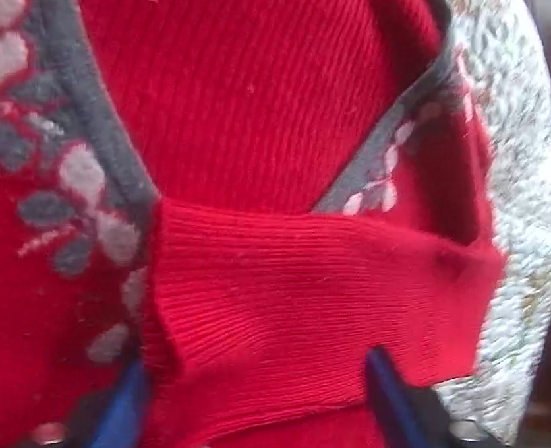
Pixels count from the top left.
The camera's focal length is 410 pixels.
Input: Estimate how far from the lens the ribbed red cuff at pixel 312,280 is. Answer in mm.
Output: approximately 136 mm
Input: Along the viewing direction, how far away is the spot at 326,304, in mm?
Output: approximately 147 mm
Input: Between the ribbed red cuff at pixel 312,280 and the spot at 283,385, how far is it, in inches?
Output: approximately 1.7 in
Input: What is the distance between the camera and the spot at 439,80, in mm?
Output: approximately 168 mm
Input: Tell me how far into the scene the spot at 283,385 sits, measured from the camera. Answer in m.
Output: approximately 0.145 m
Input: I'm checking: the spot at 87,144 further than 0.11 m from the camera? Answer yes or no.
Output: no
